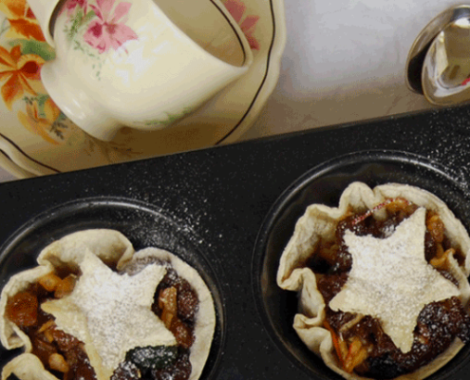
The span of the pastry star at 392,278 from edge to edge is 4 centimeters.
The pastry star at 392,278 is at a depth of 32 centimeters.
